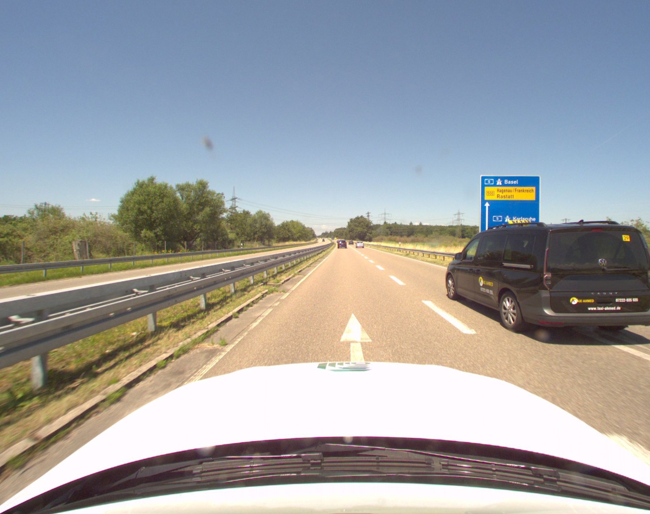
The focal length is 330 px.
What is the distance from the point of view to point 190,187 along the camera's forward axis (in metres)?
51.1

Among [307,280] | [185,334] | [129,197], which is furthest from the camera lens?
[129,197]

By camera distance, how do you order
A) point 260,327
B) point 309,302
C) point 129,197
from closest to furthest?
1. point 260,327
2. point 309,302
3. point 129,197

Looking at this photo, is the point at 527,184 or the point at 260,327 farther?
the point at 527,184

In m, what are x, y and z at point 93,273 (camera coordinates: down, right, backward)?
(0.80, -11.69, -17.10)

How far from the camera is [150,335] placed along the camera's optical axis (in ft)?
17.3

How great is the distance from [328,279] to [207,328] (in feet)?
24.5

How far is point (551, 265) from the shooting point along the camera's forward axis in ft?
14.1

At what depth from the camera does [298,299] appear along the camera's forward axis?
846 centimetres

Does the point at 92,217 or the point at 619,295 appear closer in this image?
the point at 619,295

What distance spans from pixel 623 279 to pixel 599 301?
40 centimetres

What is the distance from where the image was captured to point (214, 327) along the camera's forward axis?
571 cm

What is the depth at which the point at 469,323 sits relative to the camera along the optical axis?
5762 millimetres

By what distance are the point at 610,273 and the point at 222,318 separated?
5.92m

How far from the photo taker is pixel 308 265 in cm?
1987

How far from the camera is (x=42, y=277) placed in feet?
47.2

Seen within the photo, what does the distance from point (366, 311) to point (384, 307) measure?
0.56 meters

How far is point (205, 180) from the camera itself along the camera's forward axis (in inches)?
2096

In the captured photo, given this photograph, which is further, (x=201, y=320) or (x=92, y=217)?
(x=92, y=217)

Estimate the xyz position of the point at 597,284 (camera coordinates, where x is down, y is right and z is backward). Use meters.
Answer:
(0.32, 3.25, -3.74)

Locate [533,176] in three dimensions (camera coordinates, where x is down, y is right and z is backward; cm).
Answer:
(-443, 1165, -1735)

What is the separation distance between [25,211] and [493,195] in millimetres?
43698

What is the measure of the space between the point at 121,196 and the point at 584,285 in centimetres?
5091
